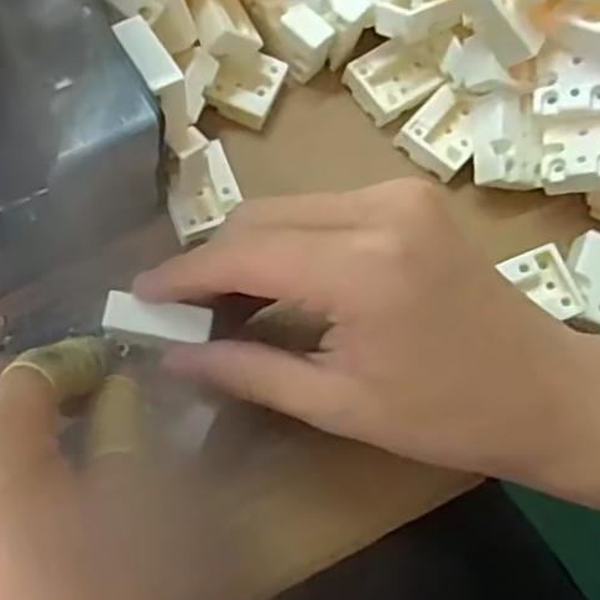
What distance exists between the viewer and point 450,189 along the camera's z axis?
0.326 meters

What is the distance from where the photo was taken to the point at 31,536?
0.597 ft

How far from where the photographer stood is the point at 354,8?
0.305m

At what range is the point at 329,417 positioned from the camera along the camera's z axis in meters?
0.222

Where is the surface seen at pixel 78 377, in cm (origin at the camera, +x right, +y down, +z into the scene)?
(-6.8, 2.4, 22.1)

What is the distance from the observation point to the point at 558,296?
0.994 ft

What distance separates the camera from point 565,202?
13.12 inches

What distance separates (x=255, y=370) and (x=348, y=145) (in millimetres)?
135

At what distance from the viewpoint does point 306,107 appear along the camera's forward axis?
0.329 metres

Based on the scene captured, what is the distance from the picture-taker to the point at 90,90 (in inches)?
8.90

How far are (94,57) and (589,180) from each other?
186mm

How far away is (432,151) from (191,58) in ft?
0.343

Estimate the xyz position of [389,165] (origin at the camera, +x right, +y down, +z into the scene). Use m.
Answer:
(0.034, -0.056, 0.327)

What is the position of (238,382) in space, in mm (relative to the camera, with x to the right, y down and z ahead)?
(-20, 25, 231)

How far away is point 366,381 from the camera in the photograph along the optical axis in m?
0.215

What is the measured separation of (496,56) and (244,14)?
0.323 ft

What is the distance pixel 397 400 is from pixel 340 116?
15.8 centimetres

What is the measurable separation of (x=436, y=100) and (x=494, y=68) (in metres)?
0.032
